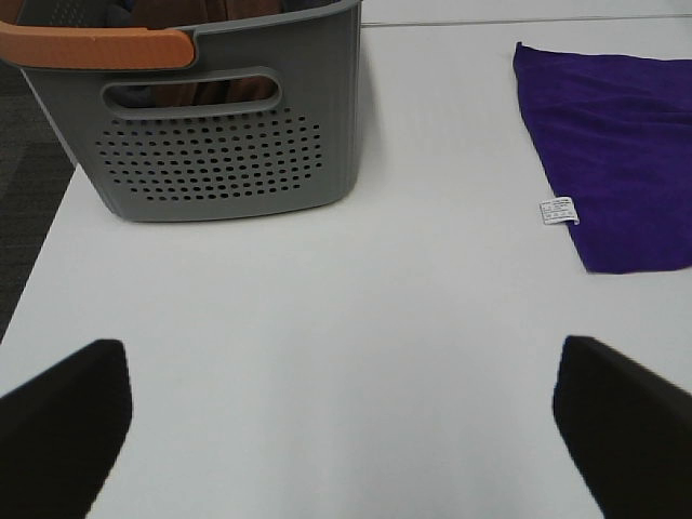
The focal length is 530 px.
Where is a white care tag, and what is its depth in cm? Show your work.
Position in the image: (558, 210)
Edges: (541, 210), (575, 210)
Span in pixels = 575 − 541 = 34 px
Physical span ≈ 2.9 cm
Distance from the camera = focal length × physical span / span in pixels = 530 × 2.9 / 34 = 45.2 cm
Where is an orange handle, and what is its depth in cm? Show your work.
Position in the image: (47, 48)
Edges: (95, 68), (97, 28)
Span in pixels = √((97 − 95)² + (68 − 28)²) = 40 px
Physical span ≈ 2.4 cm
Distance from the camera = focal length × physical span / span in pixels = 530 × 2.4 / 40 = 31.8 cm
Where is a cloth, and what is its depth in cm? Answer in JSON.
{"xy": [609, 118], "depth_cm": 54.7}
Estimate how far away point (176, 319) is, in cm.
41.8
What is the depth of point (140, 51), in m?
0.333
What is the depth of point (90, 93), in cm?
36.2
